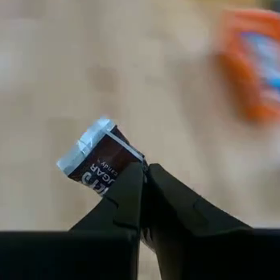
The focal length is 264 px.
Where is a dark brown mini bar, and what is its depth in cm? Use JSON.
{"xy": [99, 161], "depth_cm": 10.6}
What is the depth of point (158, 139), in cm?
29.0
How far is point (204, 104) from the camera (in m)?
0.332
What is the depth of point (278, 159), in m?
0.336
